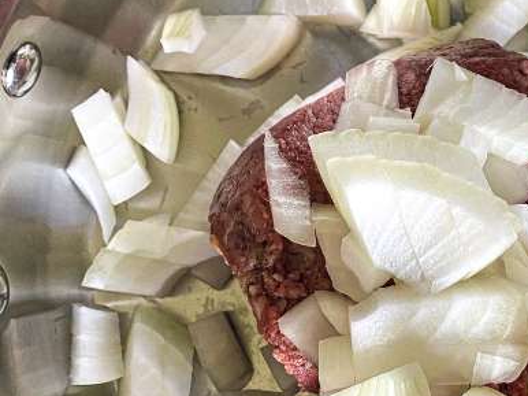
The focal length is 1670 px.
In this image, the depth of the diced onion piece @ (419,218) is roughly 42.0cm.
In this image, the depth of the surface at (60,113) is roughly 48.7cm.
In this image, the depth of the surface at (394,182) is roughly 41.9cm.
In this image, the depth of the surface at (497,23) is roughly 48.9cm.
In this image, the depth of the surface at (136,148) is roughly 49.7cm.
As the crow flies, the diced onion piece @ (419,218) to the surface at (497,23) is 9.2cm.
